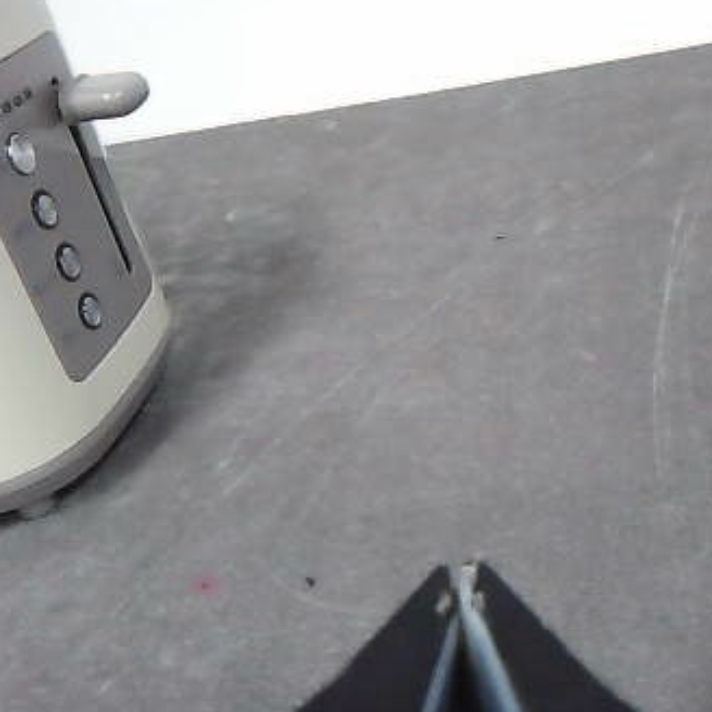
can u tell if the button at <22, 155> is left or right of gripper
left
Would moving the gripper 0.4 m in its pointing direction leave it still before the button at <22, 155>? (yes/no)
No.
